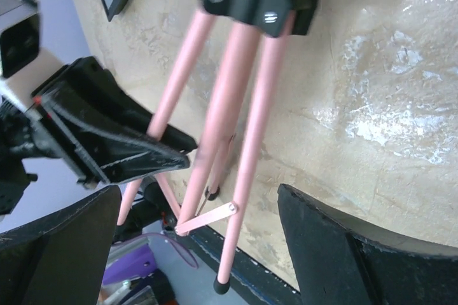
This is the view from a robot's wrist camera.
**Do you know how far the fingertips are from the tripod leg at (274, 44) (centimetres)? Answer in JSON.**
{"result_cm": 10.2}

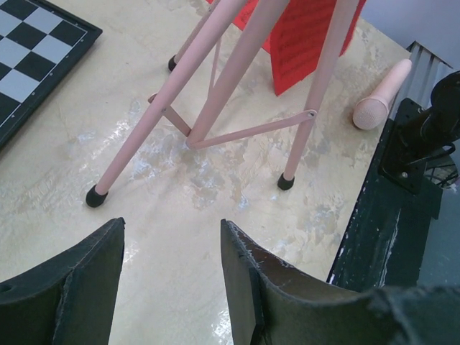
**Do you know how far the fingertips are from the tripod leg at (215, 25) (centimetres)? Answer in JSON.**
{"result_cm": 12.7}

